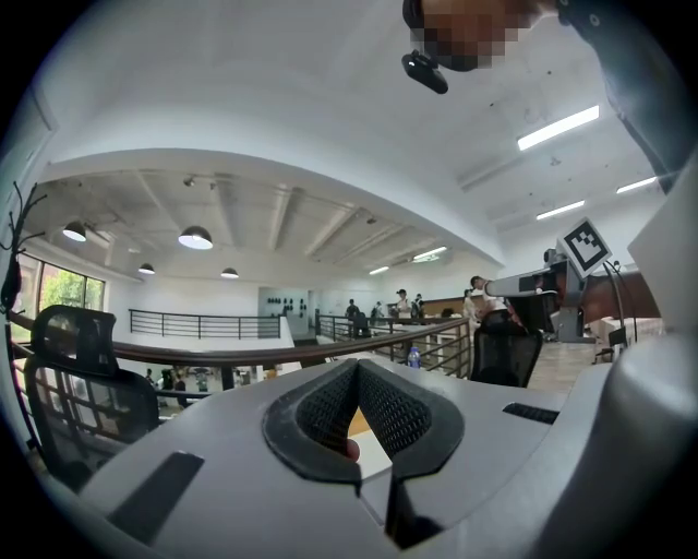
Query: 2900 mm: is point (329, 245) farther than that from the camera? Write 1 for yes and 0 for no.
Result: 1
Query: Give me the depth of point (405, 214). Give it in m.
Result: 1.674 m
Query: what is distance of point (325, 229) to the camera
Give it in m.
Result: 4.969 m
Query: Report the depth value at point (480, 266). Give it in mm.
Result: 4490 mm
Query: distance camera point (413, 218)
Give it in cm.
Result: 175.4 cm
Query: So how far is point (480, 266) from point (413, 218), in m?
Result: 4.347 m
